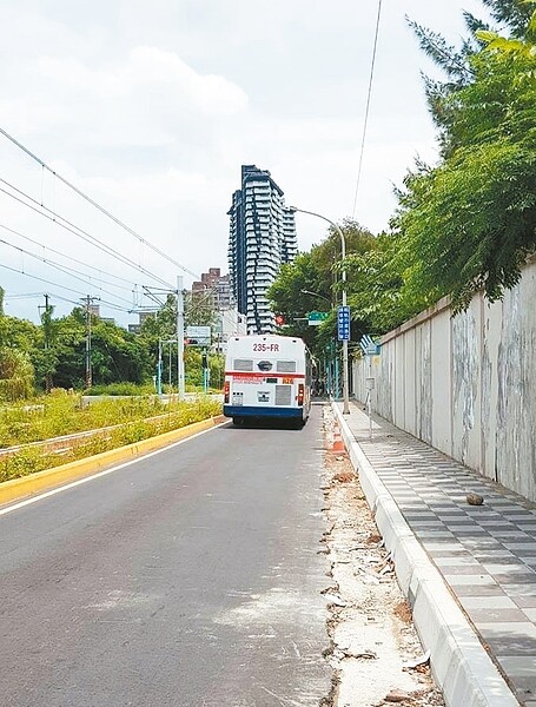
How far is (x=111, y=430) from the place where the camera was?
24.0m

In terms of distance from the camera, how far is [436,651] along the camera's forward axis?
5.05m

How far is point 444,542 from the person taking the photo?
307 inches

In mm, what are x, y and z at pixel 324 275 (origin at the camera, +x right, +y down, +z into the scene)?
(4034, -5589, 63906)

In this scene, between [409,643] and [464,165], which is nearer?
[409,643]

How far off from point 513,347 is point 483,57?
3.50 metres

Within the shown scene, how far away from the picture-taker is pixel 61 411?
1219 inches

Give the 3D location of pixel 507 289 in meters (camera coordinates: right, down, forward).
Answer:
(2.81, -0.75, 10.51)

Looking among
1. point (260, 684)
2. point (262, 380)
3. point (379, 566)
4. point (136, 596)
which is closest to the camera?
point (260, 684)

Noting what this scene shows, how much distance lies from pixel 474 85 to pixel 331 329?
41.6 m

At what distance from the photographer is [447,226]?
29.2 ft

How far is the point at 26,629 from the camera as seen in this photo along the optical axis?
19.5 feet

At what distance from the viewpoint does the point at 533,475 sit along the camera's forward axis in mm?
10039

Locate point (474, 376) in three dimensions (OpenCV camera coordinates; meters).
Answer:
(3.11, 0.35, 13.52)

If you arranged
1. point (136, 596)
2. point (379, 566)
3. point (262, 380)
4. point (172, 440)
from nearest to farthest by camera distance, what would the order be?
point (136, 596) → point (379, 566) → point (172, 440) → point (262, 380)

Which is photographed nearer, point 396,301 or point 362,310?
point 396,301

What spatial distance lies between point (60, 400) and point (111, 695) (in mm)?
38711

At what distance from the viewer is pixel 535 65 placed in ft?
23.2

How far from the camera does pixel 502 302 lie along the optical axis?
11469mm

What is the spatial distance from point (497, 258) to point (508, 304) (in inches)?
91.6

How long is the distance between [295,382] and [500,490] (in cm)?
1855

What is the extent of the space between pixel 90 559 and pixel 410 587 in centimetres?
318

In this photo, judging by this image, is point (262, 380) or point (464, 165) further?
point (262, 380)
